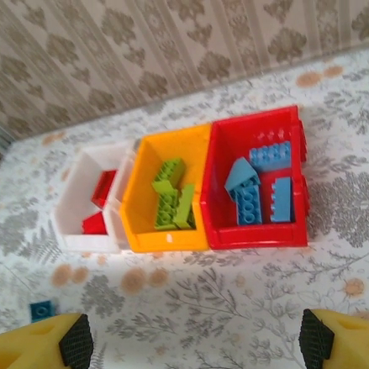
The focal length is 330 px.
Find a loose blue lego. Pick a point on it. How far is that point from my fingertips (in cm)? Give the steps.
Where the fingertips would meet: pixel (195, 326), depth ≈ 9.3 cm
Loose blue lego: pixel (42, 309), depth ≈ 49.2 cm
Forward = object depth − fingertip depth = 49.2 − 9.3 = 39.9 cm
Right of the fingertips ≈ -22.7 cm
Down from the fingertips ≈ 12.8 cm
Total distance = √(forward² + right² + down²) = √(39.9² + (-22.7)² + 12.8²) = 47.7 cm
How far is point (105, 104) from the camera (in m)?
0.775
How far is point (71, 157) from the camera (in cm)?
72.4
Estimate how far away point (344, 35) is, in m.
0.563
